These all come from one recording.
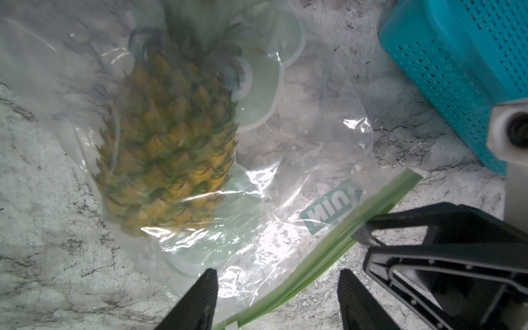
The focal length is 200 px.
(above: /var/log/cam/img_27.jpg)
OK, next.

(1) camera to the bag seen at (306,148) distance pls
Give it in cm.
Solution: Somewhere near 23.7cm.
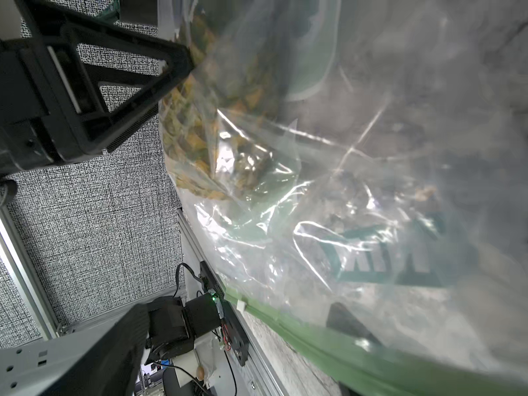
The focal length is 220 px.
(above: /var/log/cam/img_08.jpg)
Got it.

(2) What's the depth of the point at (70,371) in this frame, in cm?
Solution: It's 5.7cm away.
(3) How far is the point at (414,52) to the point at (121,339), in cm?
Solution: Around 17.1cm.
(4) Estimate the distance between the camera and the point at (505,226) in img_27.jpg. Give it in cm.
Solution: 10.2cm, roughly.
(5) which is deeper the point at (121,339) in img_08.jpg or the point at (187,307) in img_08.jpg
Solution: It would be the point at (187,307) in img_08.jpg.
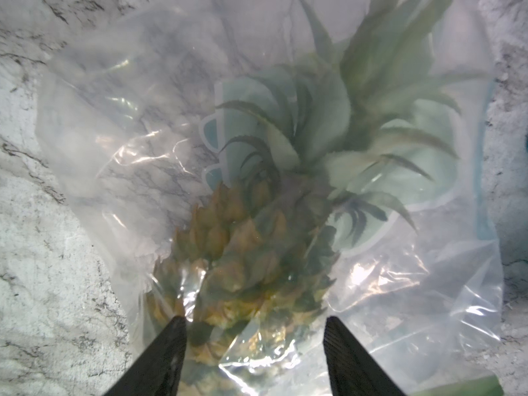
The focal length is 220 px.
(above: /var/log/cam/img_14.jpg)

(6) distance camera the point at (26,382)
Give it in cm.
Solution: I'd estimate 19.7cm.
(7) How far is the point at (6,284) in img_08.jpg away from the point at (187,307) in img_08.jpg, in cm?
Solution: About 47.1cm, straight-line.
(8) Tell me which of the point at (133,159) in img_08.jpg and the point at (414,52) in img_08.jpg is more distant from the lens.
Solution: The point at (133,159) in img_08.jpg, I'd say.
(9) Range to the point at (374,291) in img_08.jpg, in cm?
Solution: Approximately 16.2cm.
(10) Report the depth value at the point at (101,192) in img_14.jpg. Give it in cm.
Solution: 16.3cm from the camera.
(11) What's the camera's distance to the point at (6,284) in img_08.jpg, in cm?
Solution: That's 46.5cm.
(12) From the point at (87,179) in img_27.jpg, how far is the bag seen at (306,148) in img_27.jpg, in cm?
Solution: It's about 24.0cm.
